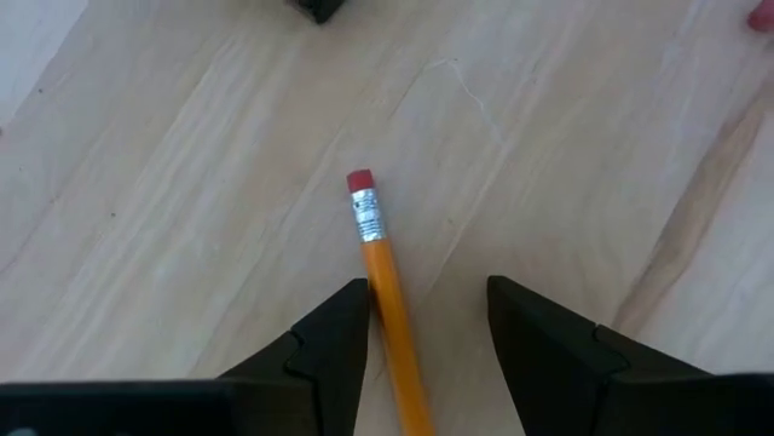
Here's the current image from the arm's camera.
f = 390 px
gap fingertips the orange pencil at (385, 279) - 1.1 inches
